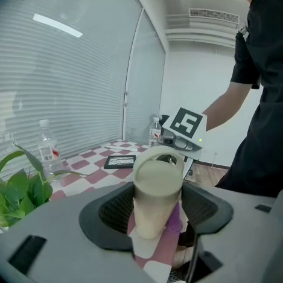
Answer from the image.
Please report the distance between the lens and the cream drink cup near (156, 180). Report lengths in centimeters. Close to 10.2 cm.
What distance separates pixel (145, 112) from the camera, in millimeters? I'd say 1271 mm.
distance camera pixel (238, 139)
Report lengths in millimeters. Around 1331 mm.
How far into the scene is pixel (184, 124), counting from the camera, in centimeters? Somewhere near 16.4 cm.
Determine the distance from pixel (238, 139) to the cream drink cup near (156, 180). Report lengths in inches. About 96.2 in.
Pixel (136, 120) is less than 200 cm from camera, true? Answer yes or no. yes
